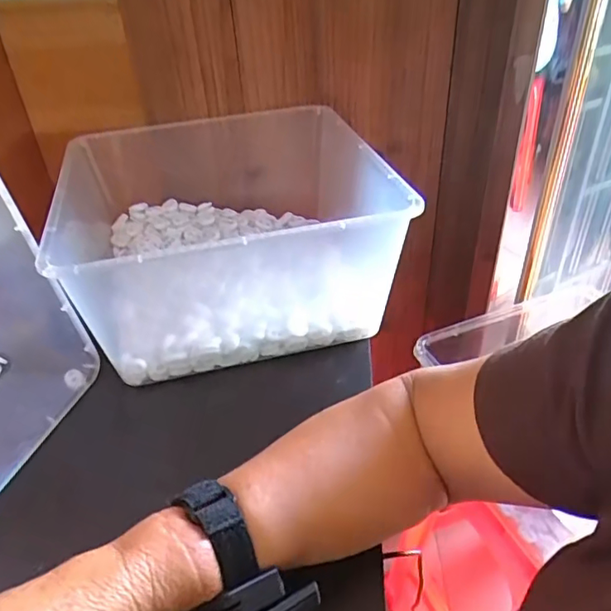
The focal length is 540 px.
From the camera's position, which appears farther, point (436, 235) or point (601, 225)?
point (436, 235)

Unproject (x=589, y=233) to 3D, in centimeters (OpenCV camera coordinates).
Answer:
(42.9, -10.8, 81.3)

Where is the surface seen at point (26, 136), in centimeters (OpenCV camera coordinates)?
(-41.9, -25.4, 80.9)

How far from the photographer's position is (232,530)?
0.284 meters

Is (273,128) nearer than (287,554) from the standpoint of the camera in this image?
No

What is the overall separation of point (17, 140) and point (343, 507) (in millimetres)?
762

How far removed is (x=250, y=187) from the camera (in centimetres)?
68.2

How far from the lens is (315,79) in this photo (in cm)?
65.1

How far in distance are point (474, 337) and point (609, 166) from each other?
299mm

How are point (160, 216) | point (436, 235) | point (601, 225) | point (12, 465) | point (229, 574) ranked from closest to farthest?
point (229, 574) → point (12, 465) → point (160, 216) → point (601, 225) → point (436, 235)

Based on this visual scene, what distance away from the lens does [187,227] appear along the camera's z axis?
61.9 centimetres

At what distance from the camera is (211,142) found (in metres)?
0.625

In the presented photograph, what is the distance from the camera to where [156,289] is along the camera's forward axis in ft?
1.732

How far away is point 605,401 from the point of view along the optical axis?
8.66 inches

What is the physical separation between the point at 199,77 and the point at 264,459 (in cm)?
44.8

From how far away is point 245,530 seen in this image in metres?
0.287

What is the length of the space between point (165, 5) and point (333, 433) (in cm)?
46.5

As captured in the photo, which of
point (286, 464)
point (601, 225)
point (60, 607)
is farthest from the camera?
point (601, 225)

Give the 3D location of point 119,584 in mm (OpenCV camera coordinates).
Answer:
(-87, 130, 252)

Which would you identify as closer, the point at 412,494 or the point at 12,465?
the point at 412,494

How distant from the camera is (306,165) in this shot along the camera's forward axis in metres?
0.671

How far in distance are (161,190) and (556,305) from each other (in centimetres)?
58.3

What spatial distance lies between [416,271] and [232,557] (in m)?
0.831
